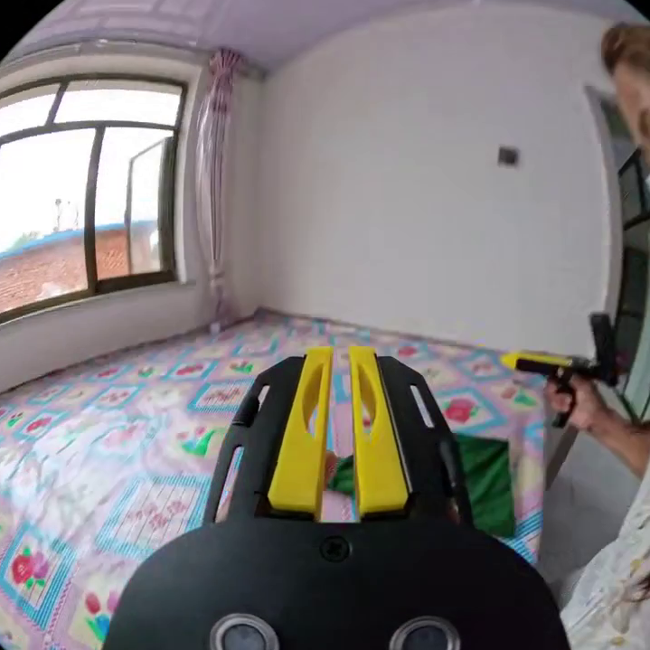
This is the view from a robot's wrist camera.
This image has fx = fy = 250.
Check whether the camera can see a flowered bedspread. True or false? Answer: true
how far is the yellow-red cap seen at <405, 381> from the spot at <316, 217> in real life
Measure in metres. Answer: I can't answer that: there isn't a yellow-red cap in the photo.
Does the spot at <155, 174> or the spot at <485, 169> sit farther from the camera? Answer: the spot at <155, 174>
